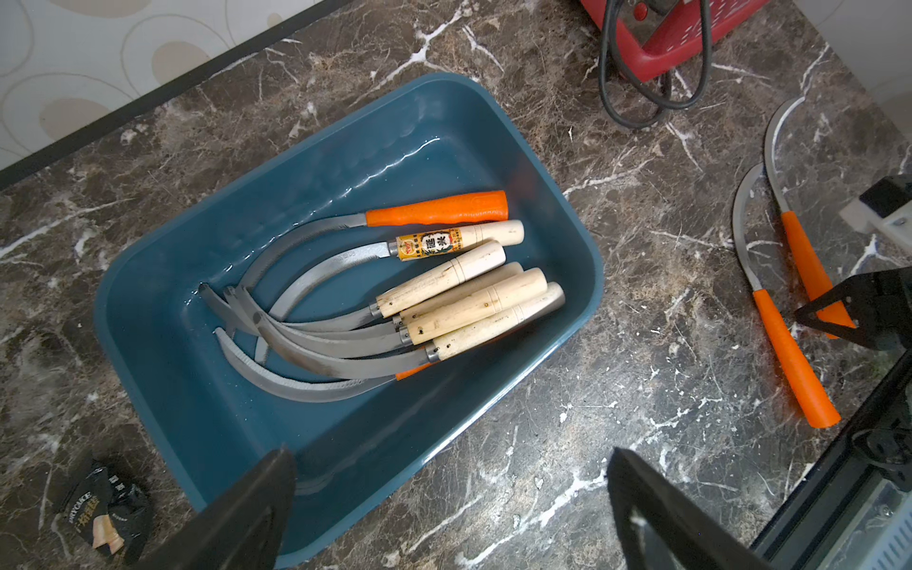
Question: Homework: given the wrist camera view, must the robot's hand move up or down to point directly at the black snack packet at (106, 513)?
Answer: down

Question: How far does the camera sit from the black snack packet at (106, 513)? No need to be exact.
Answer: ~25 centimetres

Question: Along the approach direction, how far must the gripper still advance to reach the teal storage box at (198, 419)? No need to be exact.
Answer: ~12 centimetres

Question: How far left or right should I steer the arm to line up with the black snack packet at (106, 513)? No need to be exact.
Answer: left by 27 centimetres

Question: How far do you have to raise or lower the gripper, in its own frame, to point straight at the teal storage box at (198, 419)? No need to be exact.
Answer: down by 11 centimetres

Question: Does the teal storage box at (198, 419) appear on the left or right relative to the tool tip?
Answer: left

